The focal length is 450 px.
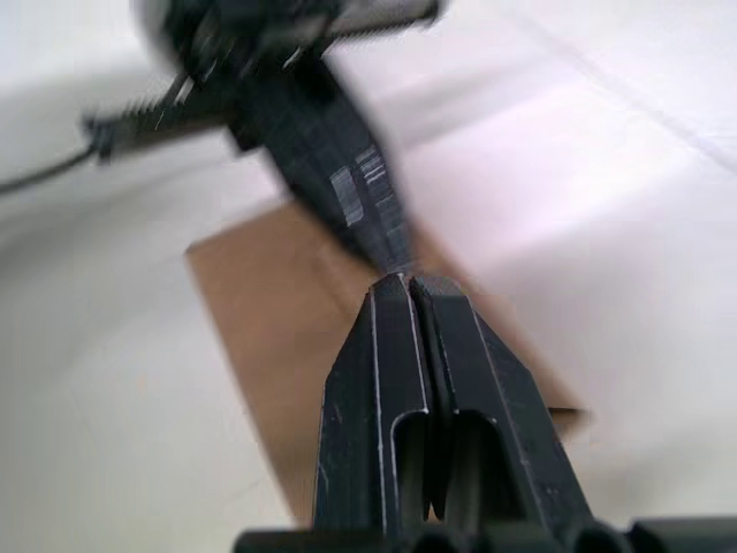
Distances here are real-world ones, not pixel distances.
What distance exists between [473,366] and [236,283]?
3.44 inches

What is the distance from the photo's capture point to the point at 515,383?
0.066 meters

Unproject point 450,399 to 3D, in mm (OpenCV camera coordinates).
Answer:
(11, 17, 63)

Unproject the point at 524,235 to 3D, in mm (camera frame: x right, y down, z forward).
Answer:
(69, -18, 202)

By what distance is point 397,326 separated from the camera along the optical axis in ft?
0.239

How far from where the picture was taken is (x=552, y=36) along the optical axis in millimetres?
301

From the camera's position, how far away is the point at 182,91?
0.139 m

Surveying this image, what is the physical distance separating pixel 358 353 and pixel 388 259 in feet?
0.185

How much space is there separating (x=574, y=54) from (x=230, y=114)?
0.243 meters

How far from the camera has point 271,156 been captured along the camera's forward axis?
13.5cm

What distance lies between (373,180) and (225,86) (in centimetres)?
5.6

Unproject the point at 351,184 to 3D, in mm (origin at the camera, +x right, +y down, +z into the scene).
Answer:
(-5, -26, 128)

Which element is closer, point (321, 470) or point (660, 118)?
point (321, 470)

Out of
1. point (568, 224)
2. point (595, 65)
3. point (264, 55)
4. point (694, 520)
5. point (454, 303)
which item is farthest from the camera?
point (595, 65)

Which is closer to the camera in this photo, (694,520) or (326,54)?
(694,520)

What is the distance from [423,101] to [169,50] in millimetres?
159

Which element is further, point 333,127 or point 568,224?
point 568,224

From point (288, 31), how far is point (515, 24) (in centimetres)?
25.3

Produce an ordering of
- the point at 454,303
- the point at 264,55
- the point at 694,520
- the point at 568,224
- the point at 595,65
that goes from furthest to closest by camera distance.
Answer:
the point at 595,65
the point at 568,224
the point at 264,55
the point at 454,303
the point at 694,520

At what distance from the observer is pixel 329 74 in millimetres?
143

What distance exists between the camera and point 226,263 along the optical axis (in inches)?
5.47

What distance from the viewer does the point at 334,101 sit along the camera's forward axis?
0.140 metres

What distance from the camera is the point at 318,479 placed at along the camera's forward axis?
57mm
